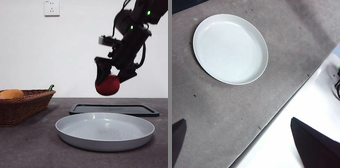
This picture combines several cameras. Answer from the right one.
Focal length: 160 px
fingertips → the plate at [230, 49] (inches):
11.6
